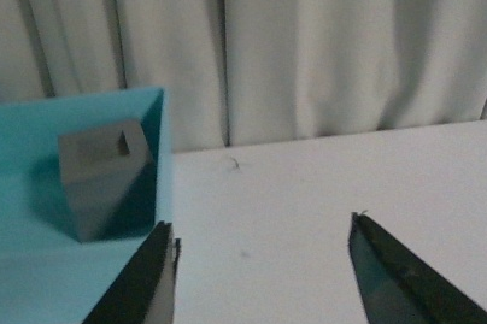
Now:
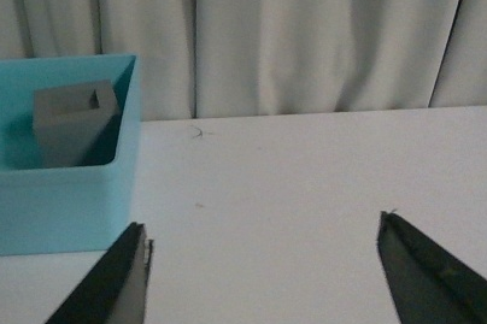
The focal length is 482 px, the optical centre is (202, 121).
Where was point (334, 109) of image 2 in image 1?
[377, 127]
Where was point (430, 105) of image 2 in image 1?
[483, 117]
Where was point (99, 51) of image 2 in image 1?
[123, 84]
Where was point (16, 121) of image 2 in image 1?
[40, 162]
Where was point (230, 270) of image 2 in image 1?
out of view
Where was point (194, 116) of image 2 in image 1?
[228, 144]
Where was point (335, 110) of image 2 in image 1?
[379, 128]
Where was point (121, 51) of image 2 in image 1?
[147, 82]
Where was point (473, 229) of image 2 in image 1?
out of view
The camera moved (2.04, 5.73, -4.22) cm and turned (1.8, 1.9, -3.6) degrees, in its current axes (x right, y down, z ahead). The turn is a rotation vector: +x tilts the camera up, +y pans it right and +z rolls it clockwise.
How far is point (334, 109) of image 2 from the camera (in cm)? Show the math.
In image 1: (377, 127)
Lens distortion: small
Without the rotation = (377, 127) rotated by (-1.8, -1.9, 3.6) degrees = (358, 152)
Parallax in y = 152 − 109 = 43 px
Pixels from centre = 152 − 121 = 31 px
Depth = (focal length × move down − pixels from centre × move ahead) / parallax = (482 × 5.73 − 31 × (-4.22)) / 43 = (2761.86 − (-130.82)) / 43 = 2892.68 / 43 = 67.3 cm
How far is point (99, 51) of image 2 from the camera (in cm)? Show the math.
In image 1: (123, 84)
Lens distortion: small
Without the rotation = (123, 84) rotated by (-1.8, -1.9, 3.6) degrees = (109, 94)
Parallax in y = 94 − 51 = 43 px
Pixels from centre = 94 − 121 = -27 px
Depth = (focal length × move down − pixels from centre × move ahead) / parallax = (482 × 5.73 − (-27) × (-4.22)) / 43 = (2761.86 − 113.94) / 43 = 2647.92 / 43 = 61.6 cm
